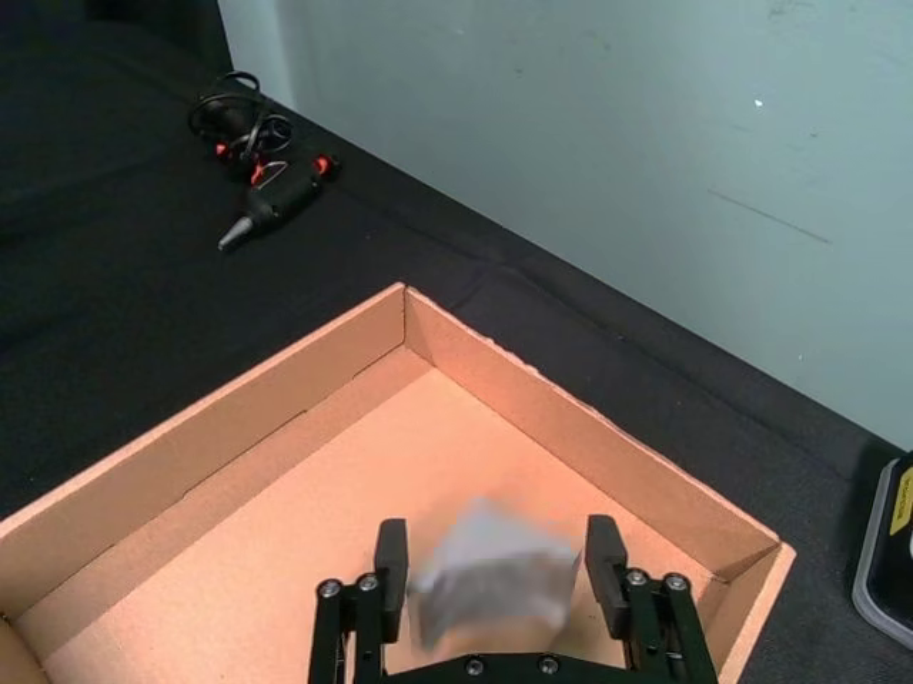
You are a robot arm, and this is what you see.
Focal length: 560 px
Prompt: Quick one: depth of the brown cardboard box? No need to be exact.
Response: 0.22m

